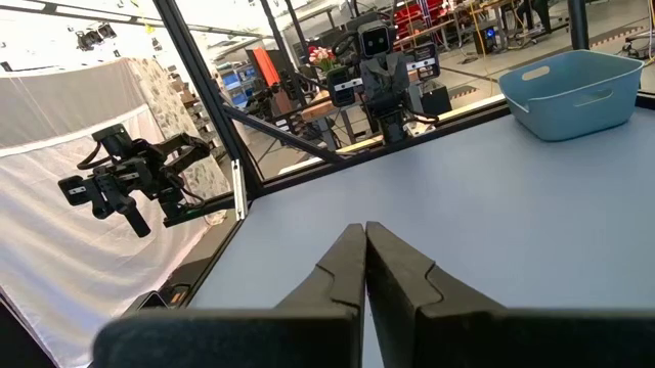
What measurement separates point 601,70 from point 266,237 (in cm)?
63.0

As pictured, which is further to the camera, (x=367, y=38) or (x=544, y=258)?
(x=367, y=38)

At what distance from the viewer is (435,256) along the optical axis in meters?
0.379

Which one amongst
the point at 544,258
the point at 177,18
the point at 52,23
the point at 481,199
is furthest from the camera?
the point at 52,23

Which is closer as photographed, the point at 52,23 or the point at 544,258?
the point at 544,258

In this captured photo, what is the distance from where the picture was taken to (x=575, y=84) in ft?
1.988

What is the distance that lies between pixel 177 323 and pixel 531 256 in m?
0.365

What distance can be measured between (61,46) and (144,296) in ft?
12.287

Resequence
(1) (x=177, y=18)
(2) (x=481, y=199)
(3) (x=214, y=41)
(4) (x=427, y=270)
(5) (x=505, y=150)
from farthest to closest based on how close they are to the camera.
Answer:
(3) (x=214, y=41) > (1) (x=177, y=18) > (5) (x=505, y=150) > (2) (x=481, y=199) > (4) (x=427, y=270)

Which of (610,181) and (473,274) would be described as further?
(610,181)

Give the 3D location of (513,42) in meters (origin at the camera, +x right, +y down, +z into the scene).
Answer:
(2.300, -1.806, 4.138)

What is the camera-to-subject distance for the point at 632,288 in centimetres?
25.8

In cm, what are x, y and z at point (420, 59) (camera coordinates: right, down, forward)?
(15.8, -22.2, 58.1)

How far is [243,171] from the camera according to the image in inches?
31.30

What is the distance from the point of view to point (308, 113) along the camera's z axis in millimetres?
1847

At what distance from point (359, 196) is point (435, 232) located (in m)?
0.198

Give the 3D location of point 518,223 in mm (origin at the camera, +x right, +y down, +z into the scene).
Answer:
(215, 43, 377)

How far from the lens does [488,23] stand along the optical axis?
4085 millimetres

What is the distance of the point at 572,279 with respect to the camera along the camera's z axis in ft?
0.932

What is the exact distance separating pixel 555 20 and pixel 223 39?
4.081m

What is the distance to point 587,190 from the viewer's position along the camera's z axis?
15.09 inches

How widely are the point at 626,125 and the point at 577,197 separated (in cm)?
20.6

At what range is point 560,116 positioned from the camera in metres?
0.481
